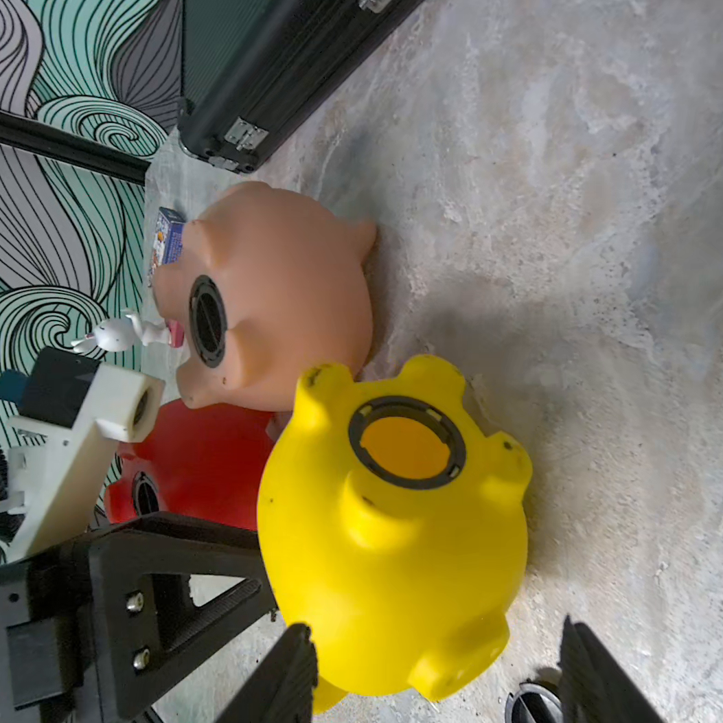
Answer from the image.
Q1. To line up with the black case seen at x=278, y=36, should the gripper head left or head right?
A1. left

Q2. To get the peach-pink piggy bank seen at x=264, y=288 over to the yellow piggy bank seen at x=393, y=529, would it have to go right or left in the image?
A2. right

Q3. From where the camera sits, is the yellow piggy bank seen at x=393, y=529 closer or farther than the peach-pink piggy bank seen at x=264, y=288?
A3. closer

Q4. Tell me whether the black case seen at x=278, y=36 has to head closer to the camera or farther from the camera to reach the yellow piggy bank seen at x=393, y=529.
A4. closer

